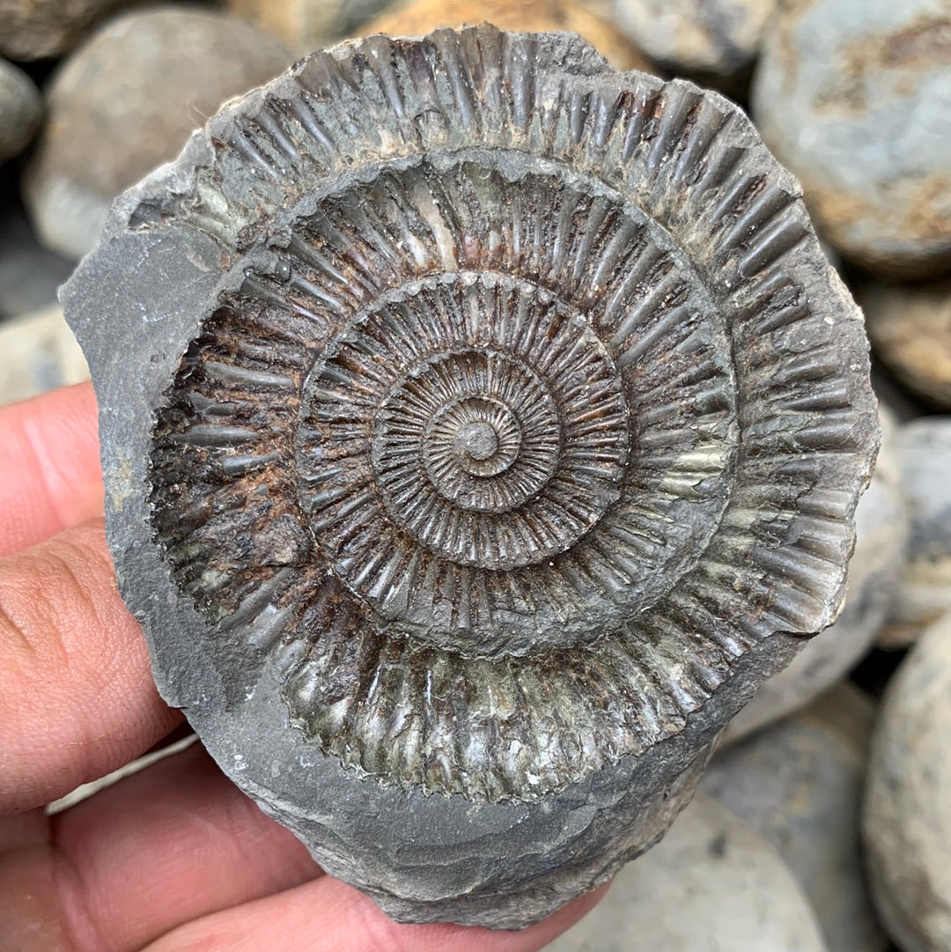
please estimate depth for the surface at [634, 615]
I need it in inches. 5.4 in.
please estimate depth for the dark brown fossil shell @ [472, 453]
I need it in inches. 5.2 in.
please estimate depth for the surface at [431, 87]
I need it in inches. 5.3 in.
